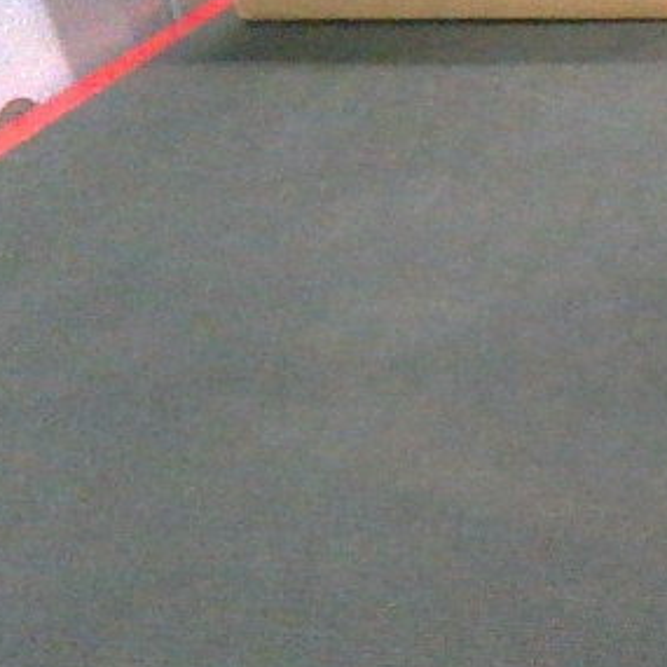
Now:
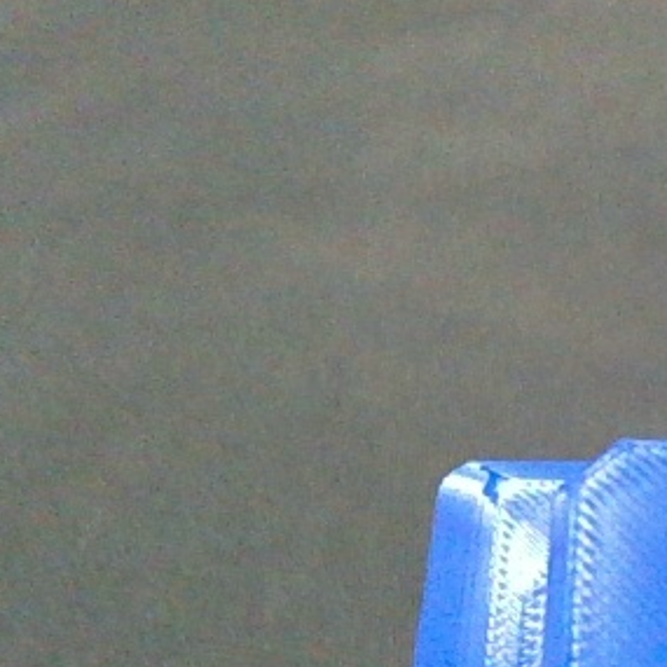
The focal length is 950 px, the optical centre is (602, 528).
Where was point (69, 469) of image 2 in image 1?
out of view
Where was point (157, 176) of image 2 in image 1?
[136, 361]
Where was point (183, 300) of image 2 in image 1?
[165, 490]
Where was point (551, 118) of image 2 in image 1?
[492, 274]
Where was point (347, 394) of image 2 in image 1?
[316, 577]
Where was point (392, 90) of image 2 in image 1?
[346, 254]
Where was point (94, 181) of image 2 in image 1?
[79, 370]
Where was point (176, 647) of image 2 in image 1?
out of view
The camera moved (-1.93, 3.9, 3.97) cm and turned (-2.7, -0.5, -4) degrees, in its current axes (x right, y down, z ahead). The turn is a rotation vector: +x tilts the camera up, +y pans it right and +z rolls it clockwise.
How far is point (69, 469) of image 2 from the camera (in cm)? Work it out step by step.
In image 1: out of view, so can't triangulate
Depth by eye ≈ 28.8 cm
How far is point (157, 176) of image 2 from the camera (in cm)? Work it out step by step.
In image 1: (136, 361)
Lens distortion: small
Without the rotation = (136, 361) rotated by (2.7, 0.5, 4) degrees = (156, 283)
Disparity in y = 283 - 176 = 107 px
Pixels from centre = 283 - 528 = -245 px
Depth = (focal length × move down - pixels from centre × move ahead) / disparity = (950 × 3.9 - (-245) × 3.97) / 107 = (3705 - (-972.65)) / 107 = 4677.65 / 107 = 43.7 cm
